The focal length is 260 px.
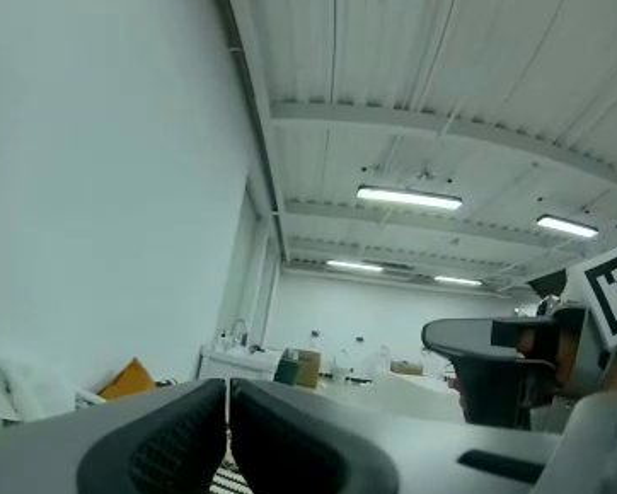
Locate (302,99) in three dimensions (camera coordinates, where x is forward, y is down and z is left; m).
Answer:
(2.123, -1.287, -0.007)

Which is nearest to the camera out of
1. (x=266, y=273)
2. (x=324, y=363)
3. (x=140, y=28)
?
(x=140, y=28)

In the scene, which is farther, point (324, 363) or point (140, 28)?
point (324, 363)

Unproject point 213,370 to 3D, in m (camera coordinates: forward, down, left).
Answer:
(1.534, 0.848, 0.597)

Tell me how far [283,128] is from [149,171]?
1921 millimetres

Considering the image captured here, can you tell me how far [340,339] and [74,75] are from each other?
6.054m

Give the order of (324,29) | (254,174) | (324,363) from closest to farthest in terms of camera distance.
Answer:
1. (324,29)
2. (254,174)
3. (324,363)

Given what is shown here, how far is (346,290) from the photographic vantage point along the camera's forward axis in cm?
598.2

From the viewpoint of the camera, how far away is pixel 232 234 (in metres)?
2.045

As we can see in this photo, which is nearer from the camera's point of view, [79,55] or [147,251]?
[79,55]

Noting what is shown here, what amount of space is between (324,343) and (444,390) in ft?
10.127

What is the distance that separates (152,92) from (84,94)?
344 millimetres

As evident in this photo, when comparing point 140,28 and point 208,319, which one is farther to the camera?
point 208,319

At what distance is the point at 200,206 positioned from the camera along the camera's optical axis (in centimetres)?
130.8

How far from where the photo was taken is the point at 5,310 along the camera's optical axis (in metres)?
0.281

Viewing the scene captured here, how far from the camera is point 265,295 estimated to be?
468.1cm

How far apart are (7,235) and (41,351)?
31.4 cm

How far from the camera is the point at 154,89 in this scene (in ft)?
2.450

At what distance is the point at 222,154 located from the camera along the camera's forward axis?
1.564 meters

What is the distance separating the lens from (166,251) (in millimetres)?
995

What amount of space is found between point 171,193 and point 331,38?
157.3 cm

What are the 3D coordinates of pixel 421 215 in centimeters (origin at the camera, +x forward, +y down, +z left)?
(404.1, -47.8, -175.5)

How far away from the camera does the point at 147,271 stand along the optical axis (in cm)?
86.1
